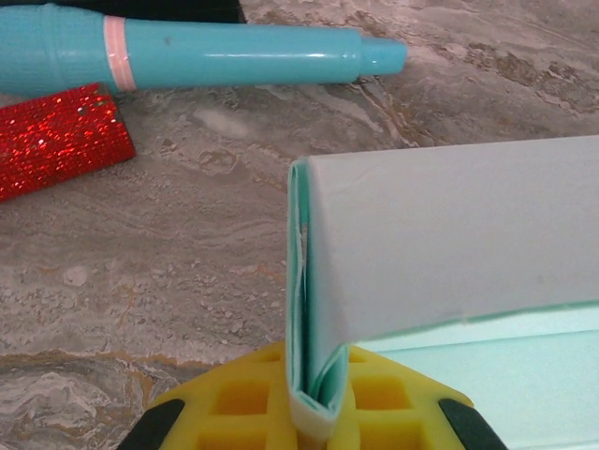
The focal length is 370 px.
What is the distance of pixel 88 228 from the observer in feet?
0.616

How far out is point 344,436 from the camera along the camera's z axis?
53 millimetres

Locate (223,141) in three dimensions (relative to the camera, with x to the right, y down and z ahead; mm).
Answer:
(-48, -50, 217)

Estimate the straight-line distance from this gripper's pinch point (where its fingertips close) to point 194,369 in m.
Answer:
0.106

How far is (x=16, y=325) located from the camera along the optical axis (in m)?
0.168

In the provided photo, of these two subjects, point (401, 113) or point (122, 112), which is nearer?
point (122, 112)

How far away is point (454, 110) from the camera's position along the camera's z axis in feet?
0.842

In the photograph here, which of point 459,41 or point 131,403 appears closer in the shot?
point 131,403

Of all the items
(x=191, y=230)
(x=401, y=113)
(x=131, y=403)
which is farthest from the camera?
(x=401, y=113)

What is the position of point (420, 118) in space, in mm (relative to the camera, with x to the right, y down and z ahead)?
(79, -73, 249)

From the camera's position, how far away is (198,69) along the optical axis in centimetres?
19.9

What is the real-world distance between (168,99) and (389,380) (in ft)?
0.677

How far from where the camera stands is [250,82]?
0.216 meters

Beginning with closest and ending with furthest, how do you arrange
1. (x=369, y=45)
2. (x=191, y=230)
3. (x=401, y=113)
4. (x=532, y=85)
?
(x=191, y=230) < (x=369, y=45) < (x=401, y=113) < (x=532, y=85)

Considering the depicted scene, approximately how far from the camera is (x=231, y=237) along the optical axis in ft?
0.656

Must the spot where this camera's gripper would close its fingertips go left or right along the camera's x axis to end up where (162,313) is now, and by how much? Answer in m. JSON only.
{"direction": "left", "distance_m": 0.072}

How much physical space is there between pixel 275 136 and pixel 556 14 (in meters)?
0.278

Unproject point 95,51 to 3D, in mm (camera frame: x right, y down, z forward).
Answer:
(-102, -85, 178)

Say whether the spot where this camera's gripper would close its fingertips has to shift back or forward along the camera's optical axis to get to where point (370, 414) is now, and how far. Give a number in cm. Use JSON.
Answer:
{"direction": "back", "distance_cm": 3.4}

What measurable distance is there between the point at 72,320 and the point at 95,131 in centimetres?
9.0

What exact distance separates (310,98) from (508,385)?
18.9 cm

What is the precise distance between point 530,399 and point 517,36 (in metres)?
0.281

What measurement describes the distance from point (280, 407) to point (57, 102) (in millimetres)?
175

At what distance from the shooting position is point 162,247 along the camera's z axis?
0.192 m

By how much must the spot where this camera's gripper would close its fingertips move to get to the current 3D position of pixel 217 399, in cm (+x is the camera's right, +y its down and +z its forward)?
(-1.7, -0.4, -2.8)

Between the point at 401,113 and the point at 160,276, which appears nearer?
the point at 160,276

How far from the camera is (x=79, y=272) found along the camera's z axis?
181mm
